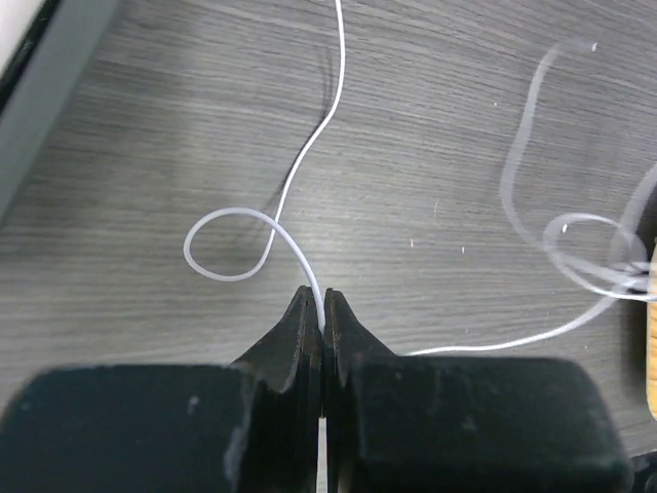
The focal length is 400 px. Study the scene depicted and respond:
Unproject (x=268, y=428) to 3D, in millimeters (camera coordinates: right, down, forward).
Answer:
(-7, 19, 43)

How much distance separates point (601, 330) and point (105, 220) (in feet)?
1.042

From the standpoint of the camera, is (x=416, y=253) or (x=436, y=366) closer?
(x=436, y=366)

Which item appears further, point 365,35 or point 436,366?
point 365,35

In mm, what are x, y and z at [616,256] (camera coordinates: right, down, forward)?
(198, 5, 275)

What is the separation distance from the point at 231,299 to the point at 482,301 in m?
0.145

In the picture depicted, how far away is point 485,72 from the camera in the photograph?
20.2 centimetres

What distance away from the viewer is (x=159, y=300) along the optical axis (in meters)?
0.163

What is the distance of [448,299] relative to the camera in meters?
0.223

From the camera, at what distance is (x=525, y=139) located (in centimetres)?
22.1

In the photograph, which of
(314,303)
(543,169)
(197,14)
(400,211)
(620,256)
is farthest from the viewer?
(620,256)

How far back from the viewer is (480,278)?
0.753 feet

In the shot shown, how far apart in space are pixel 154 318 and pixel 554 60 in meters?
0.241

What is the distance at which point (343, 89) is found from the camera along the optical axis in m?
0.175

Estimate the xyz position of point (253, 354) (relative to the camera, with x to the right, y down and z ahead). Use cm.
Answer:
(-1.6, 2.2, 8.4)

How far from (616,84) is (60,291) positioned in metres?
0.311

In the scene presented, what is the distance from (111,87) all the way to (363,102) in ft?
0.330

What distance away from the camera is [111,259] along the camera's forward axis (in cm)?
15.3

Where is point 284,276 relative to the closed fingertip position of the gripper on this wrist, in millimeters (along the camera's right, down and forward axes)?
(-17, -6, 33)

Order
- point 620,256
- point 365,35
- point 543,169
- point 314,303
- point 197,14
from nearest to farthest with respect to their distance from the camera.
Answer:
1. point 314,303
2. point 197,14
3. point 365,35
4. point 543,169
5. point 620,256

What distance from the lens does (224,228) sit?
0.167 metres

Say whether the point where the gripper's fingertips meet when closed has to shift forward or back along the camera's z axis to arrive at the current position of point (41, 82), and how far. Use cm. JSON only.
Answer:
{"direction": "back", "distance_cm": 6.7}

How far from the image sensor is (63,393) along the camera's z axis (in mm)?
32

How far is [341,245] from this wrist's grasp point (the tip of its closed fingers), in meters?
0.046

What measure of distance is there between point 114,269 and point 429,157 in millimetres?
150

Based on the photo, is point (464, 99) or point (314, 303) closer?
point (314, 303)

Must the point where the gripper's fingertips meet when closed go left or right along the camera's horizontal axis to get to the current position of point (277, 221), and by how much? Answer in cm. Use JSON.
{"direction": "left", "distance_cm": 1.9}
